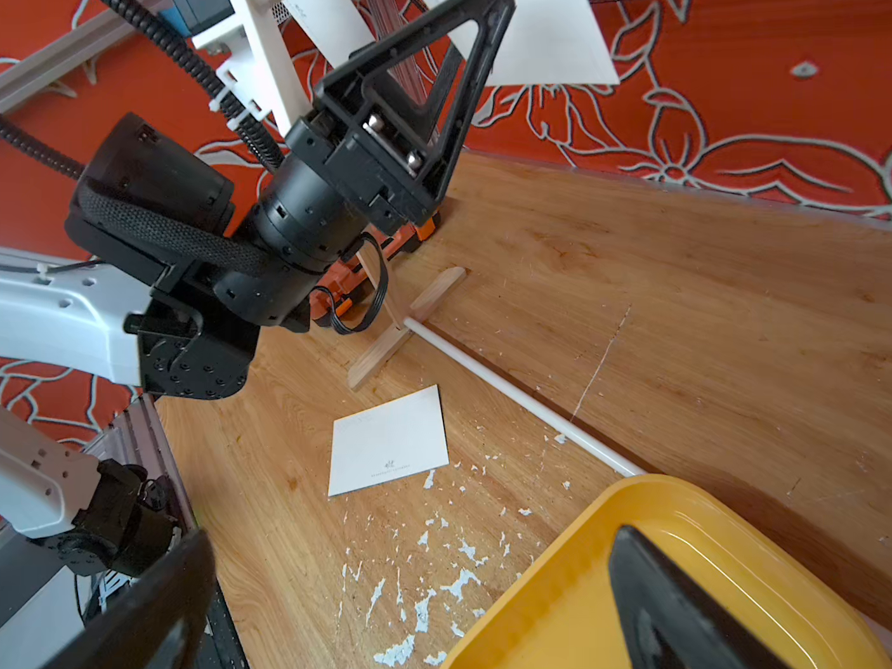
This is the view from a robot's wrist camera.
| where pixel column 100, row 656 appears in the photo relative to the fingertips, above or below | below |
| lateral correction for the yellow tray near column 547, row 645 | right |
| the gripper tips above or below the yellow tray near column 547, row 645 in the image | above |
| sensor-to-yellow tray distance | 0.325 m |
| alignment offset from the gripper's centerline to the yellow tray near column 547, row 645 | 0.101 m to the right, 0.273 m down |
